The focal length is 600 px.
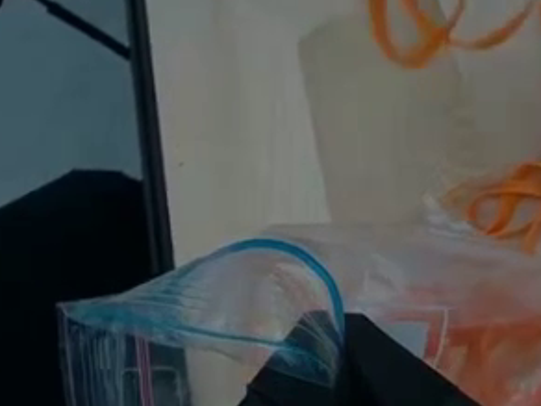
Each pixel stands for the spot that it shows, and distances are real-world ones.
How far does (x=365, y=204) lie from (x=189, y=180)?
0.434 feet

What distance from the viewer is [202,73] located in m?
0.408

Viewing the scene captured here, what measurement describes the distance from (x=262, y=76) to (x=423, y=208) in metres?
0.140

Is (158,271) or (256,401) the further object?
(158,271)

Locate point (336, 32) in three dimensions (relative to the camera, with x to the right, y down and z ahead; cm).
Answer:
(3.8, -9.7, 34.8)

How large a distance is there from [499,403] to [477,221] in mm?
81

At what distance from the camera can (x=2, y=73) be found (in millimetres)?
2033

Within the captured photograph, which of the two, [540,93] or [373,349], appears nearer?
[373,349]

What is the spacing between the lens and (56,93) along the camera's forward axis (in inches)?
71.28

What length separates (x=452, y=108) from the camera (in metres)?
0.296

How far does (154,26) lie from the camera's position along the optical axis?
449 millimetres

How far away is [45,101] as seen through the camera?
1.842 metres

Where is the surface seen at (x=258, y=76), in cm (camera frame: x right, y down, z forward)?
(-0.7, -7.8, 37.7)

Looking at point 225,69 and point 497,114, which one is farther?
point 225,69

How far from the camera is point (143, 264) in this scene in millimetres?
420

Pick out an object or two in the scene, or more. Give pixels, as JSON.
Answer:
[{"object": "blue zip strip", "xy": [304, 253]}]

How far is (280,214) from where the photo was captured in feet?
1.136
